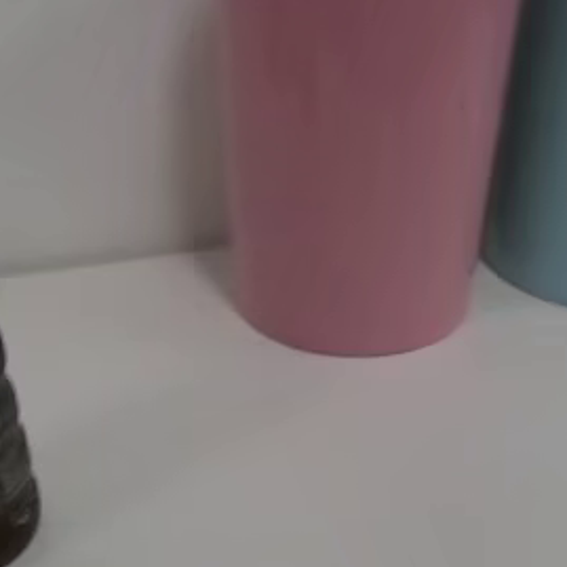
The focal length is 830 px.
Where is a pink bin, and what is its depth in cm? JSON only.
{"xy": [367, 76], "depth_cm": 39.4}
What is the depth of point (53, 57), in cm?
49.9
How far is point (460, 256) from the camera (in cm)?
47.7
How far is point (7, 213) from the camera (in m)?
0.55
